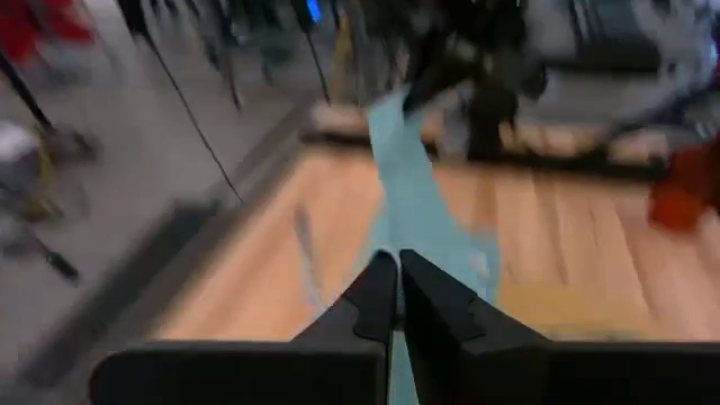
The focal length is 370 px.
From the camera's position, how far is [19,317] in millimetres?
1514

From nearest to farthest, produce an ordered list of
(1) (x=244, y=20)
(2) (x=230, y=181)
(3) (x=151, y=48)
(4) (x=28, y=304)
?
(4) (x=28, y=304), (2) (x=230, y=181), (1) (x=244, y=20), (3) (x=151, y=48)

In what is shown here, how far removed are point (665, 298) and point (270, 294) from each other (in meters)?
0.539

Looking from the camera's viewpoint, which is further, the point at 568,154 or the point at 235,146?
the point at 235,146

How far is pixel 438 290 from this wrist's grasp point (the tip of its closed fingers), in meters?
0.033

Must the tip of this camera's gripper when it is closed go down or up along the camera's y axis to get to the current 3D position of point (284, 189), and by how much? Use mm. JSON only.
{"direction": "up", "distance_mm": 53}

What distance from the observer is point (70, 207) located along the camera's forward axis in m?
2.126

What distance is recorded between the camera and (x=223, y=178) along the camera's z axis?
231.2 cm

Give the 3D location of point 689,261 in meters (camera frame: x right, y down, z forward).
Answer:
(0.480, 0.082, 0.530)

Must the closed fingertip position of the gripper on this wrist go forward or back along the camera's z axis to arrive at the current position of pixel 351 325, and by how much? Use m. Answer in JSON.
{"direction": "back", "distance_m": 0.047}

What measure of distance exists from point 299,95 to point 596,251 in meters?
3.160

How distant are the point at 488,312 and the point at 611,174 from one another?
0.785 meters

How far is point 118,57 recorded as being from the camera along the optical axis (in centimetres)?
398.0

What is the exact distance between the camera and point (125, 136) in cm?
282.2

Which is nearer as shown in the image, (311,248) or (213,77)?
(311,248)

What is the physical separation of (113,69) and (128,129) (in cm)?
158.4

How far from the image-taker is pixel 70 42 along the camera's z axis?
11.196ft

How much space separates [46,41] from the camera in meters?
3.206

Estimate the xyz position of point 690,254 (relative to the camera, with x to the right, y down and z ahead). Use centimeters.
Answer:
(49.0, 7.3, 54.0)

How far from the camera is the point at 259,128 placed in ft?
9.342

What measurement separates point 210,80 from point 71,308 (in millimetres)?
2824

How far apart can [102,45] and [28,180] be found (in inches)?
85.60

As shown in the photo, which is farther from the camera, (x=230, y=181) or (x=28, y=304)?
(x=230, y=181)

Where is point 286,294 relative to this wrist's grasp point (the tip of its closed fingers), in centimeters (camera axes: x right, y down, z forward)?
(-12.0, 10.7, 41.3)

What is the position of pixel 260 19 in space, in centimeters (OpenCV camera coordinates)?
(-100.5, -182.7, 354.6)

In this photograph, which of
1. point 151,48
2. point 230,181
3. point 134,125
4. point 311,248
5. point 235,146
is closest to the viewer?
point 311,248

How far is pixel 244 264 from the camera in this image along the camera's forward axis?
22.61 inches
